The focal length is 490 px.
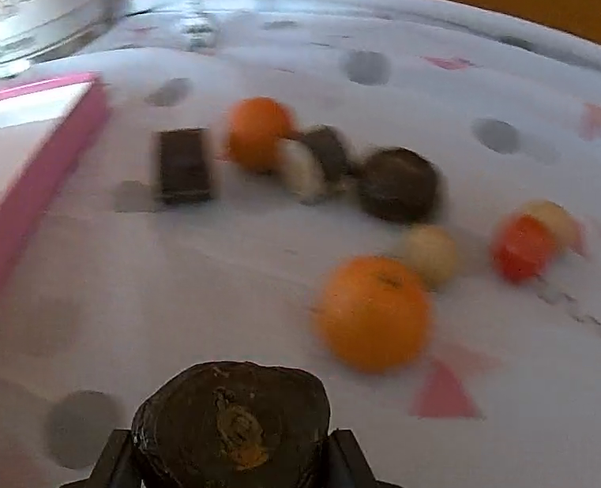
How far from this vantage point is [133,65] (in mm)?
342

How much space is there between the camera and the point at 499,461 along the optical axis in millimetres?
144

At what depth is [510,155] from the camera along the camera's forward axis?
27.0 cm

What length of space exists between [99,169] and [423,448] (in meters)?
0.219

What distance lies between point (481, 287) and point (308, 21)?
31.4 cm

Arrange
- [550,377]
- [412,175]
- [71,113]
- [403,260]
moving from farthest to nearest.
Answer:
[71,113]
[412,175]
[403,260]
[550,377]

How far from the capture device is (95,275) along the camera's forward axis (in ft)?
0.656

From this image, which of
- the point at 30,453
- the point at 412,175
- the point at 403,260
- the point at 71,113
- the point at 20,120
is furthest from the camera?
the point at 20,120

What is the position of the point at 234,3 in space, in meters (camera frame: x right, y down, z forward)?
(-0.058, -0.244, 0.445)

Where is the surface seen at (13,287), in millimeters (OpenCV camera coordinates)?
(-131, 17, 195)

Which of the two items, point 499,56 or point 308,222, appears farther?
point 499,56

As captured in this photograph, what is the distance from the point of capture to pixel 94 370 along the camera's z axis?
165mm

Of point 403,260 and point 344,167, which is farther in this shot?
point 344,167

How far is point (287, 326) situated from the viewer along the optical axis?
0.183 metres

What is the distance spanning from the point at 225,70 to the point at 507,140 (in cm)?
19.1

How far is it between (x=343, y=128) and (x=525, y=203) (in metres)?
0.113

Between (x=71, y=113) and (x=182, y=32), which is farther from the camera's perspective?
(x=182, y=32)

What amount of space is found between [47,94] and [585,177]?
1.169 ft

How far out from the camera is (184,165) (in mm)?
214

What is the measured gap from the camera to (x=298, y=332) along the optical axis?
0.595 feet

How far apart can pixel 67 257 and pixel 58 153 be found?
7.2 cm

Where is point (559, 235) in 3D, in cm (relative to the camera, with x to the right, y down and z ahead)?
(12.1, -0.7, 20.3)

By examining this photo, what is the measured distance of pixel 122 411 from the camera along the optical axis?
0.154 metres
